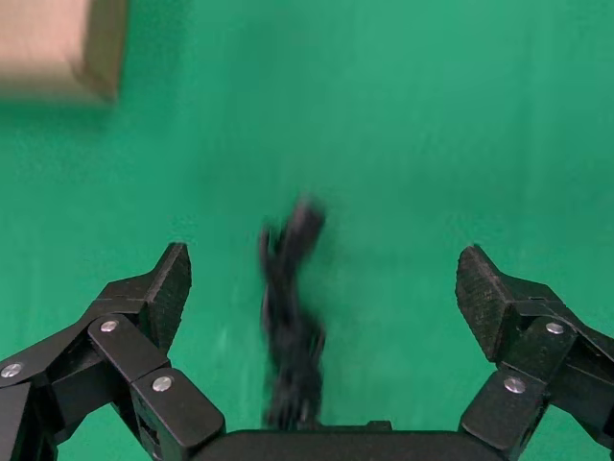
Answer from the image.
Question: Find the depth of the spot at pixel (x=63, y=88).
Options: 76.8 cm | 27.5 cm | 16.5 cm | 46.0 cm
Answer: 27.5 cm

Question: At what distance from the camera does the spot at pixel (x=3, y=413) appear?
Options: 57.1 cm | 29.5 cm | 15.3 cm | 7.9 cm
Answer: 7.9 cm

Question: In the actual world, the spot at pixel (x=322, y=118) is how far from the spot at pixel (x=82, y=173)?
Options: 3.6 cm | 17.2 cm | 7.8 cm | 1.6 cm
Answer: 17.2 cm

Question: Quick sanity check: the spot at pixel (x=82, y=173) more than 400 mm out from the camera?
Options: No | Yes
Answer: No

